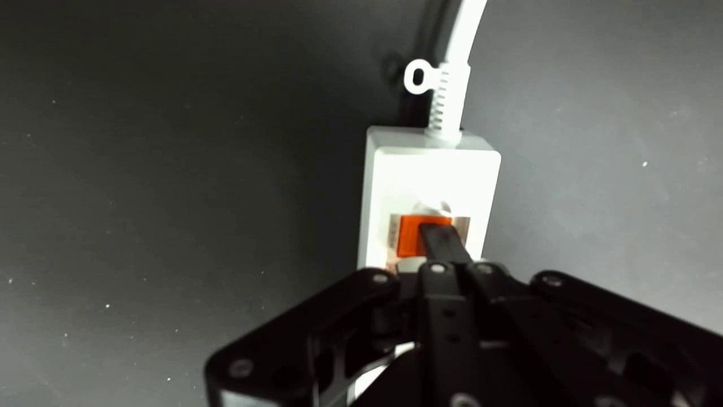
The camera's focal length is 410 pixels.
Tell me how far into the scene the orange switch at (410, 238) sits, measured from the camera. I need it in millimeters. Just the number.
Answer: 172
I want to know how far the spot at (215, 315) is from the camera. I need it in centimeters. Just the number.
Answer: 22.1
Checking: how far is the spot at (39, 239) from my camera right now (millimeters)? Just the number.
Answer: 197
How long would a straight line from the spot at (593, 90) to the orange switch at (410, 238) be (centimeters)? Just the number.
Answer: 11.0
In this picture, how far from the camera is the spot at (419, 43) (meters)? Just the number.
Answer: 0.176
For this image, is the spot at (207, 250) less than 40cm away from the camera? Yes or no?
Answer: yes
